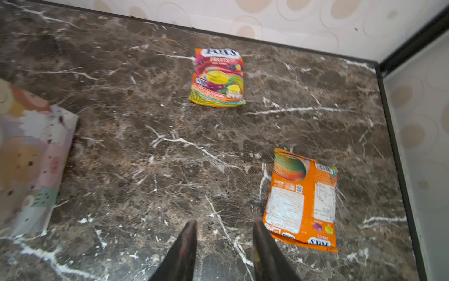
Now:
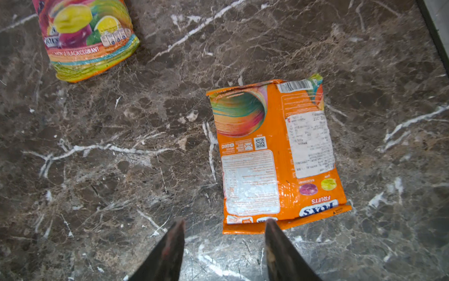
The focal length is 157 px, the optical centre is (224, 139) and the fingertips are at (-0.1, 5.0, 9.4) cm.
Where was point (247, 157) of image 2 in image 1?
[289, 193]
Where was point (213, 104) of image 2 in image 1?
[277, 156]
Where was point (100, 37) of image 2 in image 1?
[227, 92]
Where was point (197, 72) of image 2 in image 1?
[268, 133]
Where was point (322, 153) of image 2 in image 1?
[330, 210]
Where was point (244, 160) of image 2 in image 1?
[287, 194]
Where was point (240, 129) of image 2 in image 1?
[290, 176]
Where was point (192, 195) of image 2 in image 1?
[242, 202]
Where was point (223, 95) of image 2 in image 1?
[284, 154]
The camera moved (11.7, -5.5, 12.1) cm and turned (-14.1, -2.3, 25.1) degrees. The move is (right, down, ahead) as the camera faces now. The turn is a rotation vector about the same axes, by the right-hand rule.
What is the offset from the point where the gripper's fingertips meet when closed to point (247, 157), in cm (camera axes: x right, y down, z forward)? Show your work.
In image 1: (289, 193)
Lens distortion: small
Corrected for the turn = (289, 193) rotated by (14.1, 2.3, -25.1) degrees = (303, 121)
Shift in x = 303 - 247 = 56 px
Pixels from centre = 303 - 224 = 79 px
Depth = (focal length * move right - pixels from centre * move ahead) / shift = (157 * 11.7 - 79 * 12.1) / 56 = (1836.9 - 955.9) / 56 = 881 / 56 = 15.7 cm
Right of the camera = (x - centre x) * depth / focal length = (247 - 224) * 15.7 / 157 = 2.3 cm
Down from the camera = (y - centre y) * depth / focal length = (157 - 139) * 15.7 / 157 = 1.8 cm
From the fingertips = (right, down, depth) - fingertips = (2.3, 1.8, 15.7) - (-0.1, 5.0, 9.4) = (2.4, -3.2, 6.3) cm
Is that point where the fingertips would close? no
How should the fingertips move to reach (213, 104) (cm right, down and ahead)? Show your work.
In image 1: (277, 156)
Lens distortion: small
Corrected for the turn = (277, 156) rotated by (14.1, 2.3, -25.1) degrees = (279, 92)
Shift in x = 279 - 213 = 66 px
Pixels from centre = 279 - 224 = 55 px
Depth = (focal length * move right - pixels from centre * move ahead) / shift = (157 * 11.7 - 55 * 12.1) / 66 = (1836.9 - 665.5) / 66 = 1171.4 / 66 = 17.7 cm
Right of the camera ≈ -1.2 cm
Down from the camera ≈ -3.6 cm
From the fingertips = (right, down, depth) - fingertips = (-1.2, -3.6, 17.7) - (-0.1, 5.0, 9.4) = (-1.1, -8.6, 8.3) cm
Is that point where the fingertips would close? no
